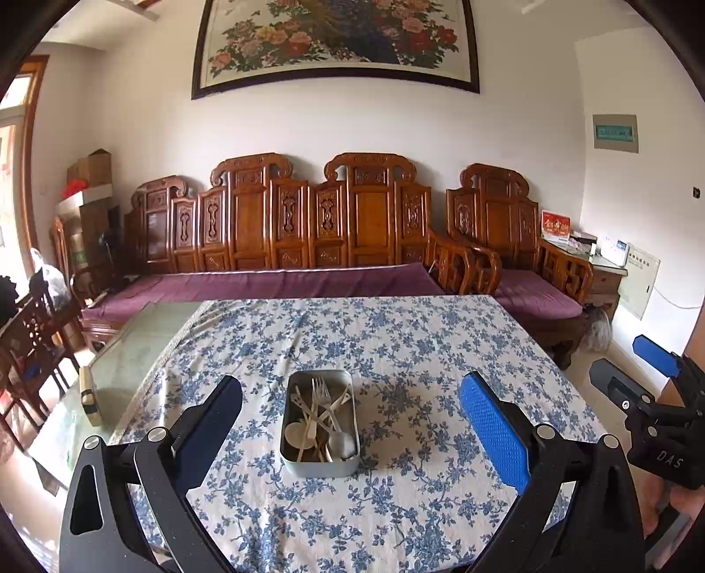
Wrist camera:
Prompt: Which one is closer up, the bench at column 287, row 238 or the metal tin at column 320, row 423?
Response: the metal tin

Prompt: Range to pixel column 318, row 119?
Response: 1.29 m

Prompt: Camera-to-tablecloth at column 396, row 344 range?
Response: 0.68 m

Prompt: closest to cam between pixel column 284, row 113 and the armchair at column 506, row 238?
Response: pixel column 284, row 113

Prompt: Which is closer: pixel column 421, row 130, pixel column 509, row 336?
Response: pixel column 509, row 336

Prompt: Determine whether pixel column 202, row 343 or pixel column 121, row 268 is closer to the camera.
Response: pixel column 202, row 343

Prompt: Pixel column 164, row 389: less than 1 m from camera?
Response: yes

